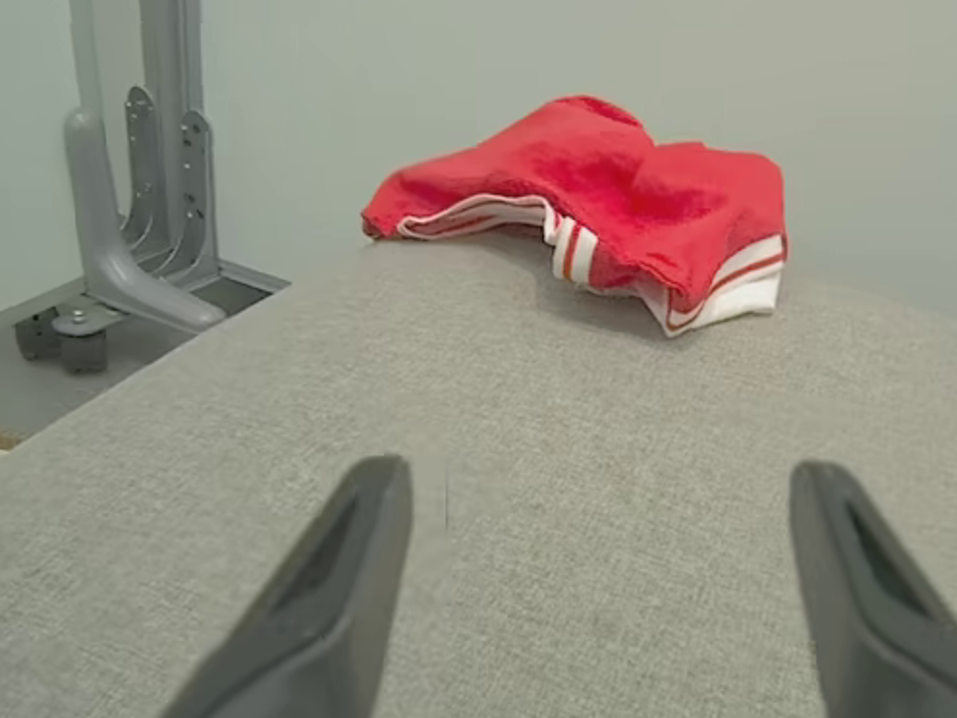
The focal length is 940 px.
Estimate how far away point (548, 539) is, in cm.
29.4
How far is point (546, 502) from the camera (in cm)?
30.9
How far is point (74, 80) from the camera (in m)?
0.867
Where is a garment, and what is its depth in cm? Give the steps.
Location: (651, 213)
Opposite edges: (449, 156), (782, 266)
Span in the image = sqrt((782 - 449)**2 + (266 - 156)**2) = 351 px
Actual span ~ 18.9 cm
Distance from the camera = focal length * actual span / span in the image = 940 * 18.9 / 351 = 50.6 cm
